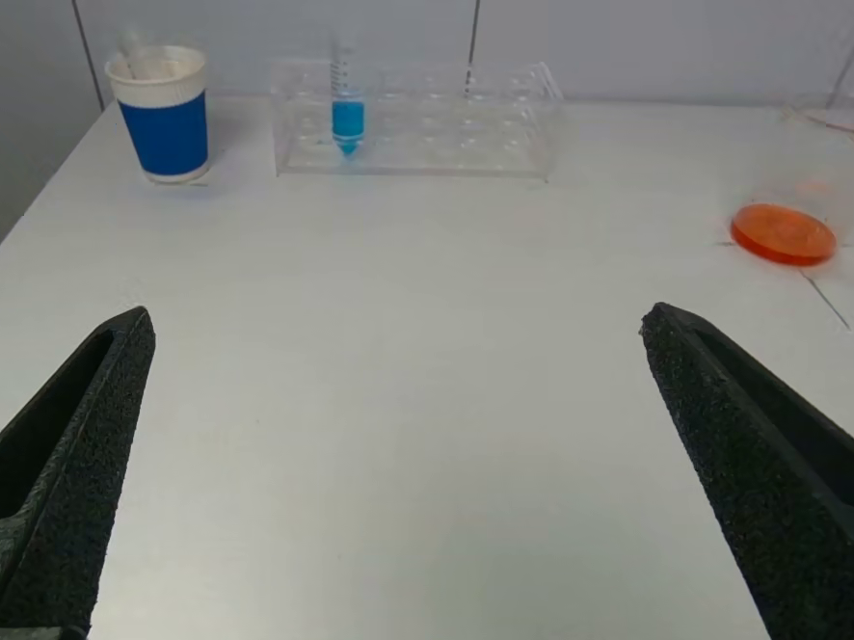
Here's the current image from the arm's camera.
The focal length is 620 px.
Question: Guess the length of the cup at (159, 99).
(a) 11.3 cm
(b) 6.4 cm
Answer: a

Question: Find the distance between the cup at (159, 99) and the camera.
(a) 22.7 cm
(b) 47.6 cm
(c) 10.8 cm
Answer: b

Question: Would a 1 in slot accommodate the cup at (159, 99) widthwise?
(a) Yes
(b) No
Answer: b

